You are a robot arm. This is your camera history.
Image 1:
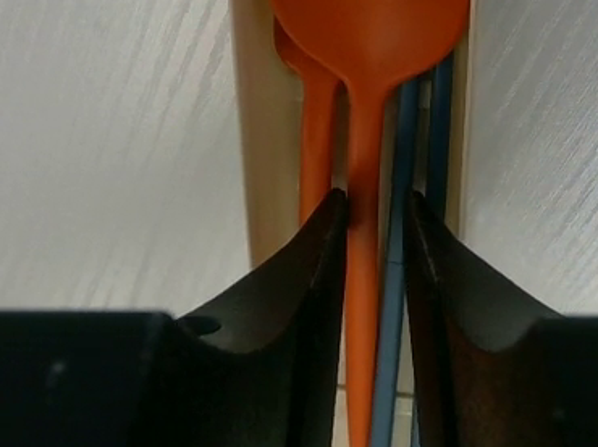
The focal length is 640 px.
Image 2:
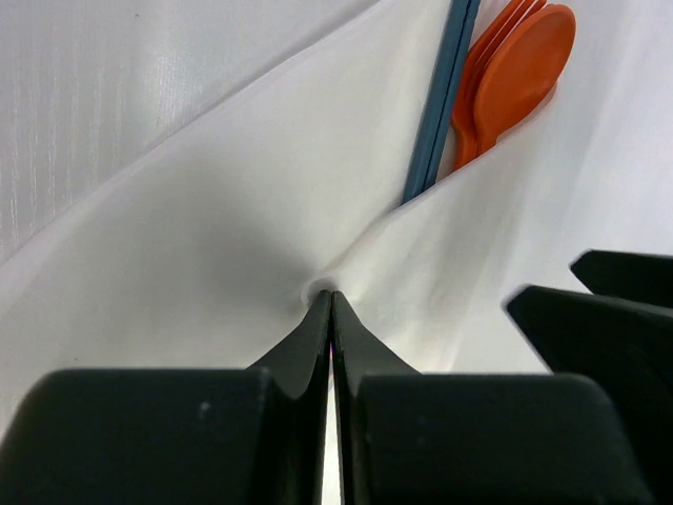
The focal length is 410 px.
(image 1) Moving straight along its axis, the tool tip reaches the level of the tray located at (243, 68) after 2.1 cm.
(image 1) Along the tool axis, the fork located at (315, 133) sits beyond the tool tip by 1.0 cm.
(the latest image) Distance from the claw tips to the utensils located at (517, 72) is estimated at 10.8 cm.
